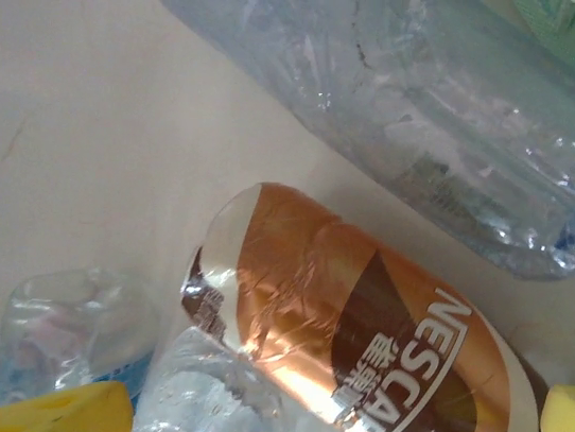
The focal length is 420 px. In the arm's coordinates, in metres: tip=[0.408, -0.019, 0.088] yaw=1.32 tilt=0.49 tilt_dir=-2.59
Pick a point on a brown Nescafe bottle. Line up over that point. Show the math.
Brown Nescafe bottle: pixel (369, 340)
Spot straight below the gripper: (358, 376)
Error right in the image ≈ 0.003 m
Error up in the image ≈ 0.010 m
Image right, in the arm's axes = (cos(yaw), sin(yaw)) = (cos(1.32), sin(1.32)) = (0.248, 0.969)
Image up, in the arm's axes = (-sin(yaw), cos(yaw)) = (-0.969, 0.248)
Move = error right × image right + error up × image up = 0.003 × (0.248, 0.969) + 0.010 × (-0.969, 0.248) = (-0.009, 0.005) m
New position = tip + move = (0.408, -0.019) + (-0.009, 0.005) = (0.399, -0.014) m
Length of the move = √((-0.009)² + 0.005²) = 0.010 m
Already lined up (within 0.02 m)? 0.010 < 0.02, so yes
